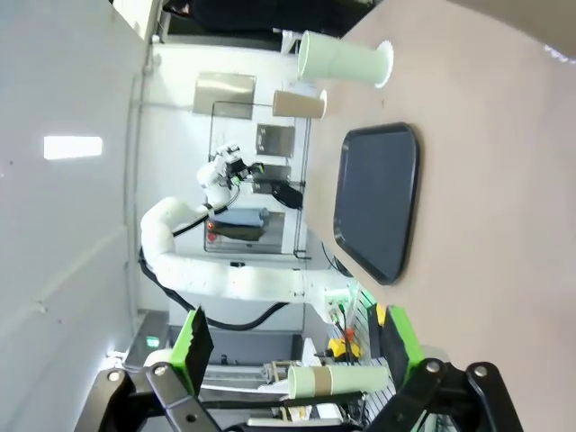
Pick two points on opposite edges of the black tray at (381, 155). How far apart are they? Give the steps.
Actual size ≈ 26.5 cm
Edges: (367, 272), (384, 125)
Apparent size = √((384 - 367)² + (272 - 125)²) = 148 px
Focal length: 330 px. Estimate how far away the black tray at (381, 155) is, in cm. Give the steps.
Distance from the camera = focal length × actual size / apparent size = 330 × 26.5 / 148 = 59.1 cm
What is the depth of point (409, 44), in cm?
46.0
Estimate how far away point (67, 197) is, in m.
2.404
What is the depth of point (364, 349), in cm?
92.1
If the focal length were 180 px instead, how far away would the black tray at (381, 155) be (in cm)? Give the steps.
Distance from the camera = focal length × actual size / apparent size = 180 × 26.5 / 148 = 32.2 cm
